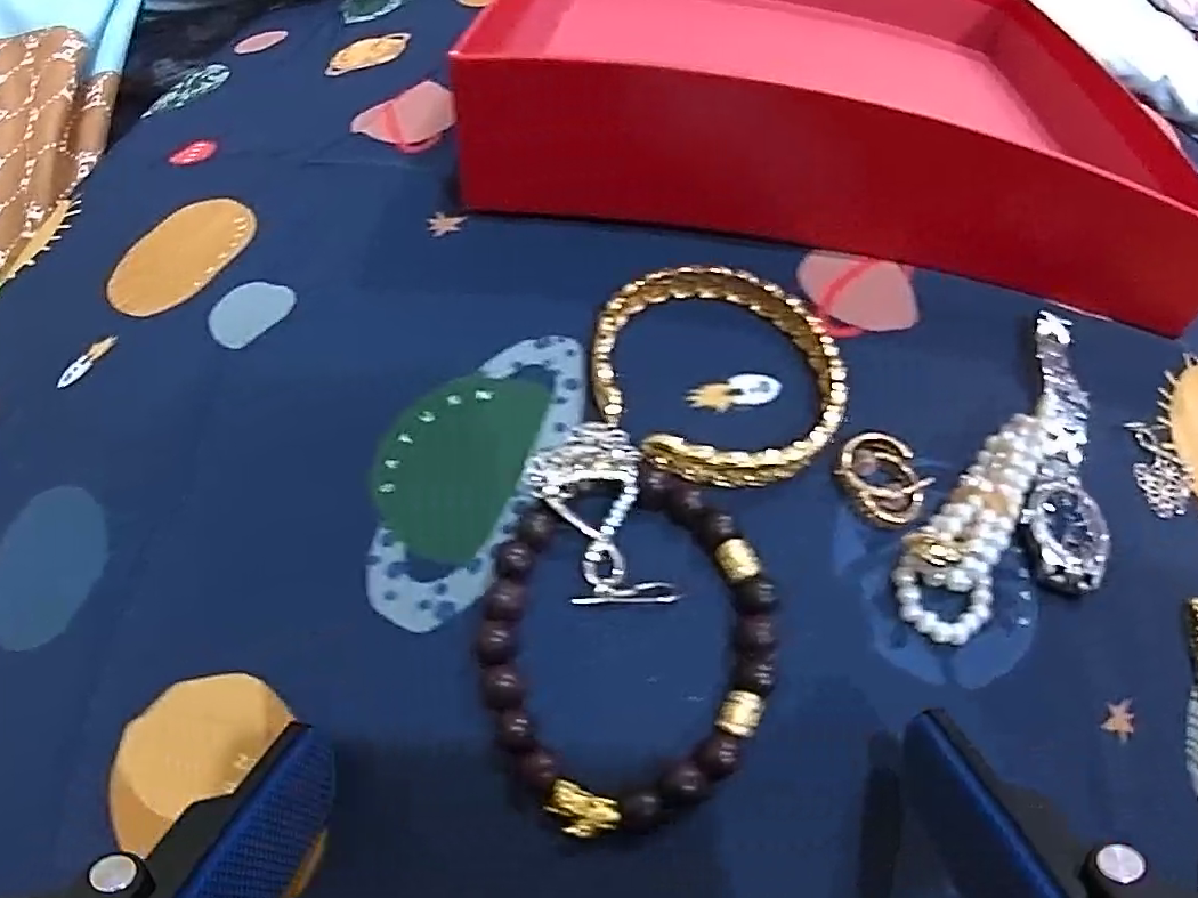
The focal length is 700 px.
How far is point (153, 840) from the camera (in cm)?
9.9
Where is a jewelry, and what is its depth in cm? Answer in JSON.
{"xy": [685, 781], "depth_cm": 11.1}
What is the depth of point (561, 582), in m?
0.132
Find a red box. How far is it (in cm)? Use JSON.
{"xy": [672, 70], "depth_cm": 13.9}
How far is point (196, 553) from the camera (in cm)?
12.9
